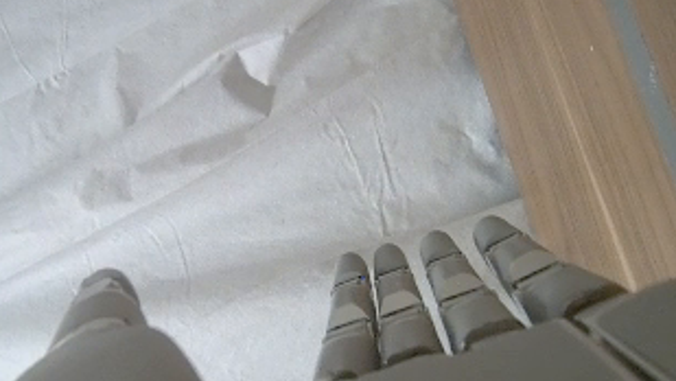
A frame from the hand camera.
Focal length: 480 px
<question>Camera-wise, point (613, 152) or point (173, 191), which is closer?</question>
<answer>Point (613, 152) is closer.</answer>
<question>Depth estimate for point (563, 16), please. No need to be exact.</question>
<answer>About 14 in from the camera.</answer>
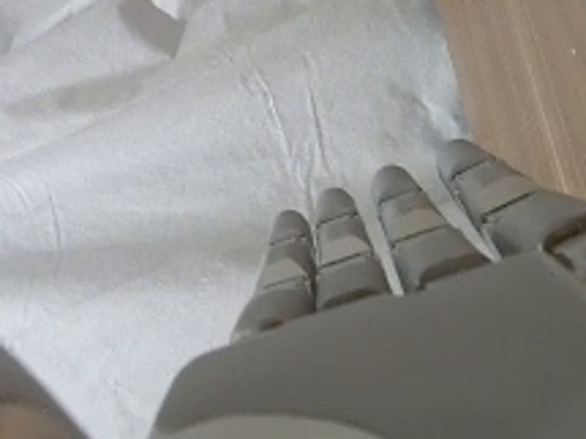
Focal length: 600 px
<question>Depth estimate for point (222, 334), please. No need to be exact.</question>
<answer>About 21 in from the camera.</answer>
